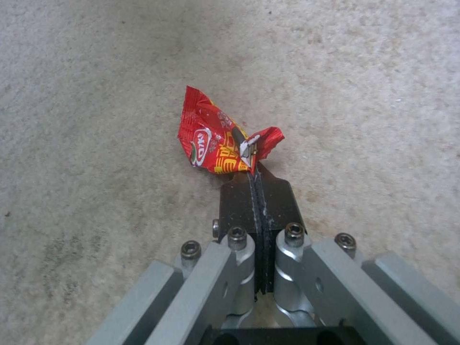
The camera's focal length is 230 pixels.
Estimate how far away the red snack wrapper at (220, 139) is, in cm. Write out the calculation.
True span ≈ 5.0 cm
Opposite edges: (181, 120), (261, 159)
Span in the image = √((261 - 181)² + (159 - 120)²) = 89 px
Depth = focal length · true span / span in the image = 230 · 5.0 / 89 = 12.9 cm
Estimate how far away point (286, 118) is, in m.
0.152
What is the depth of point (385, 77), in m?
0.164
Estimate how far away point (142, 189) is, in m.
0.133
